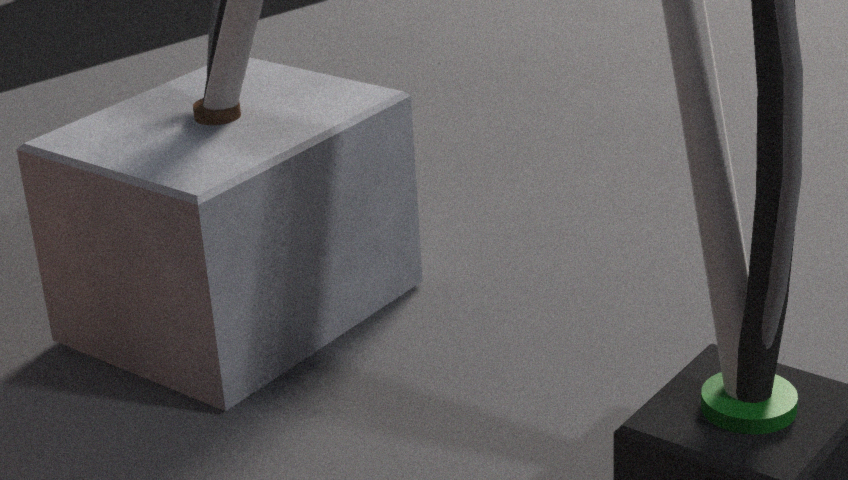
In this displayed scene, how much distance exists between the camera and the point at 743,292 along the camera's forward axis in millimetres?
428

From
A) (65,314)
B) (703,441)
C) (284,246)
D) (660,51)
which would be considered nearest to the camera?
(703,441)

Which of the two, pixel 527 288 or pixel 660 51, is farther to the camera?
pixel 660 51

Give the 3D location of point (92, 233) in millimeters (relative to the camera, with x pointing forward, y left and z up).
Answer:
(509, 113, 2)

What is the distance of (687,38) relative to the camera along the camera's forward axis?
42.5 centimetres

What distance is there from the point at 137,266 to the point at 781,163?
8.55 inches

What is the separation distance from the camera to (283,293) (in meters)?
0.511

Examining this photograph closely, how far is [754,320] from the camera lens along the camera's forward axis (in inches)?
16.57

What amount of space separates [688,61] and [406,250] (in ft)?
0.557

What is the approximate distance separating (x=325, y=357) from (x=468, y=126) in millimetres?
221

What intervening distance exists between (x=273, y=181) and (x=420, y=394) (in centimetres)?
8.8

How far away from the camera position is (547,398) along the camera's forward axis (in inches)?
19.72

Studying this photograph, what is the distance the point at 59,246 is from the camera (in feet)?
1.720

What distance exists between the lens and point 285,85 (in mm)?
554

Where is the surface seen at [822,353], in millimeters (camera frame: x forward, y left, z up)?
(517, -138, -39)

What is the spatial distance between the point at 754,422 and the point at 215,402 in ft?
0.602

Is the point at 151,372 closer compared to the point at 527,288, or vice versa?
the point at 151,372

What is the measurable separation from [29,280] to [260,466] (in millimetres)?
175

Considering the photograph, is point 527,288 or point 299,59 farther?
point 299,59

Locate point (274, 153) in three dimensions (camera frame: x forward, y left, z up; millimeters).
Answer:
(496, 50, 29)

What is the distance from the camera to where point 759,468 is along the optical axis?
407 mm

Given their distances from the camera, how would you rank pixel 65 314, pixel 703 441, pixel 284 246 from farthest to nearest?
pixel 65 314
pixel 284 246
pixel 703 441

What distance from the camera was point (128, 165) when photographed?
49.4 centimetres
